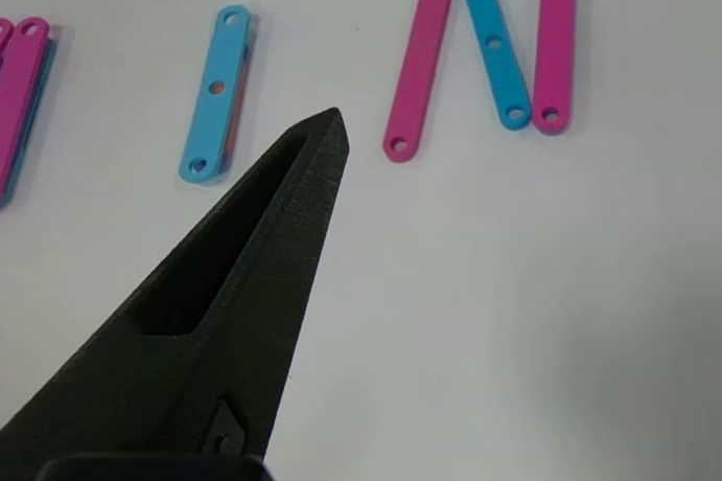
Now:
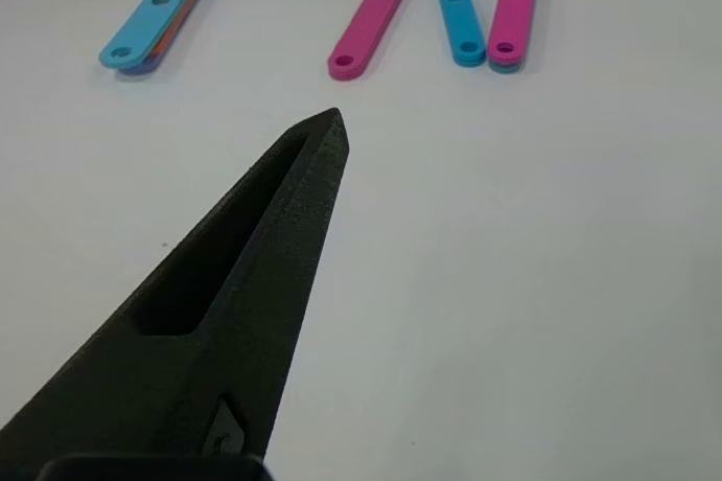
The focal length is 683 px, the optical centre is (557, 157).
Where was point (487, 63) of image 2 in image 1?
[533, 125]
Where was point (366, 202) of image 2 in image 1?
[442, 315]
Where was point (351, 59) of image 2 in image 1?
[404, 138]
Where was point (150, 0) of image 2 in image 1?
[207, 87]
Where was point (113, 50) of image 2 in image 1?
[190, 163]
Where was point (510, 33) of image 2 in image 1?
[553, 89]
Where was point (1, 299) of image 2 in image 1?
hidden
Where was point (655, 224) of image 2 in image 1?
[703, 317]
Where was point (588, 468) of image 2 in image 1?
out of view
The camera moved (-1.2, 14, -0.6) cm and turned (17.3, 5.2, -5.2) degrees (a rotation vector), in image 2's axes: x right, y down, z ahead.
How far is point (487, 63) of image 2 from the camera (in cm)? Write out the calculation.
Same point in image 1: (533, 125)
Lens distortion: small
Corrected for the turn = (533, 125) rotated by (-17.3, -5.2, 5.2) degrees = (462, 330)
Parallax in y = 330 - 63 = 267 px
Pixels from centre = 330 - 157 = 173 px
Depth = (focal length · move down - pixels from centre · move ahead) / parallax = (683 · 14 - 173 · (-0.6)) / 267 = (9562 - (-103.8)) / 267 = 9665.8 / 267 = 36.2 cm
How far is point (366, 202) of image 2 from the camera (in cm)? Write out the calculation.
Same point in image 1: (442, 315)
Lens distortion: small
Corrected for the turn = (442, 315) rotated by (-17.3, -5.2, 5.2) degrees = (331, 546)
Parallax in y = 546 - 202 = 344 px
Pixels from centre = 546 - 157 = 389 px
Depth = (focal length · move down - pixels from centre · move ahead) / parallax = (683 · 14 - 389 · (-0.6)) / 344 = (9562 - (-233.4)) / 344 = 9795.4 / 344 = 28.5 cm
